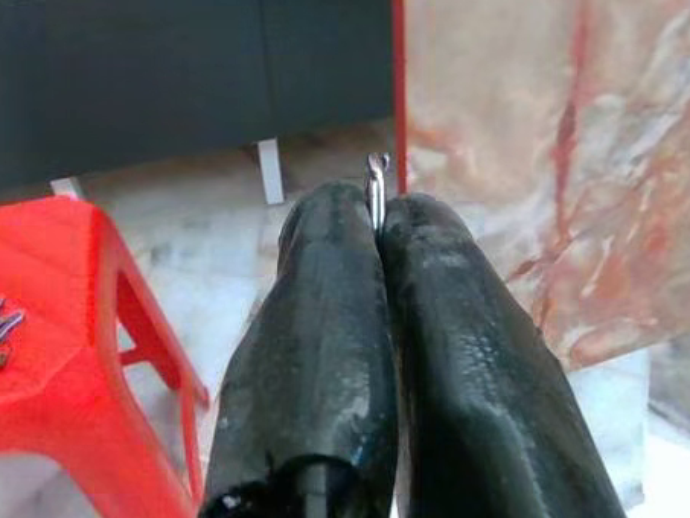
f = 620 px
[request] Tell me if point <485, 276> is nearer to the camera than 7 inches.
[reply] Yep
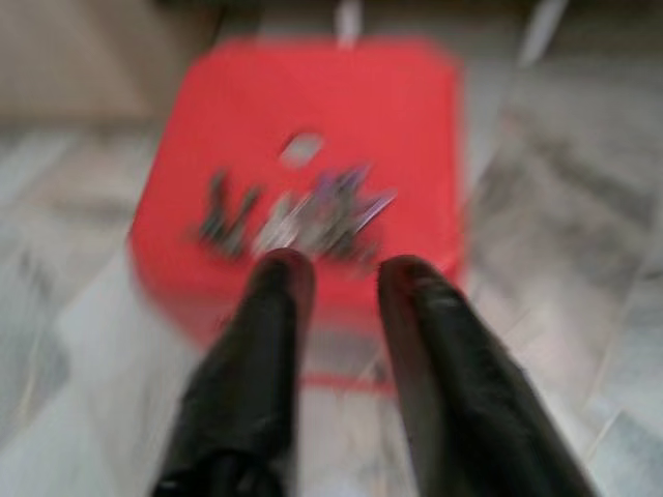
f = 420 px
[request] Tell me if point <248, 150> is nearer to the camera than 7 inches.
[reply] Nope
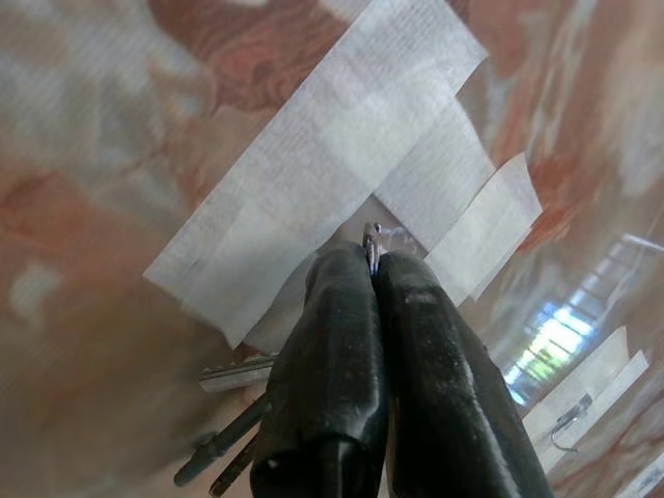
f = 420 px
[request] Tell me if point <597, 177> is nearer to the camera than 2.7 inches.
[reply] Nope
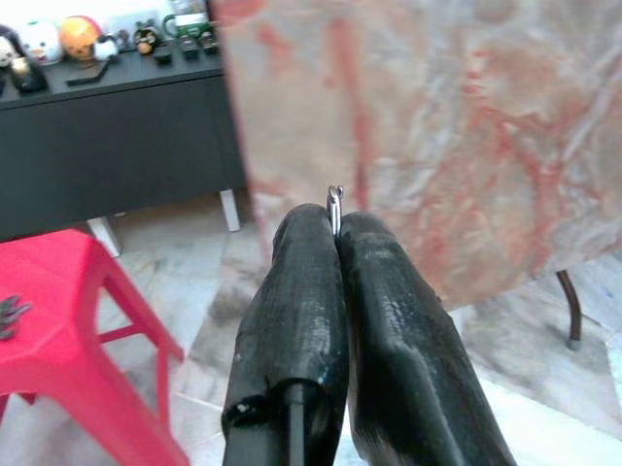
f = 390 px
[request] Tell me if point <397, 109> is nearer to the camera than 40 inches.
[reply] Yep
